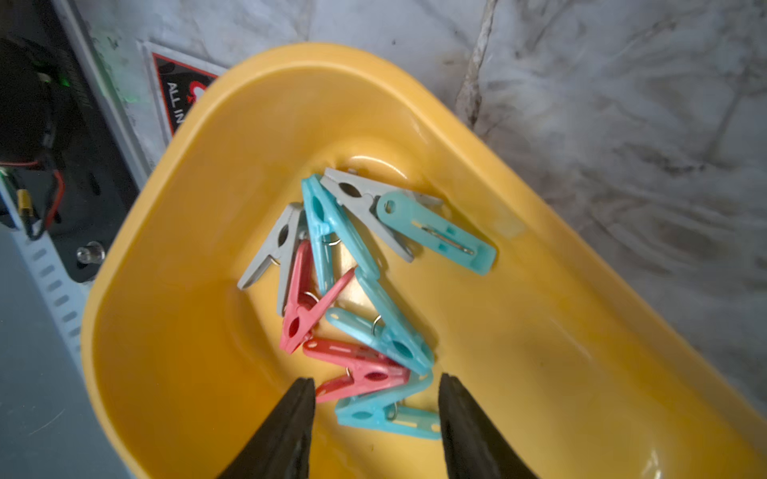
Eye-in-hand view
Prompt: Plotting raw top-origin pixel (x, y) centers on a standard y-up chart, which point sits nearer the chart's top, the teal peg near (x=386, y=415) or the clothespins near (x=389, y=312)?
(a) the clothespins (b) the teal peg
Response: (b) the teal peg

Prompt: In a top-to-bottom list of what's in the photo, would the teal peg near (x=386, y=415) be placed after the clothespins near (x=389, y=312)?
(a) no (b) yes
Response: (b) yes

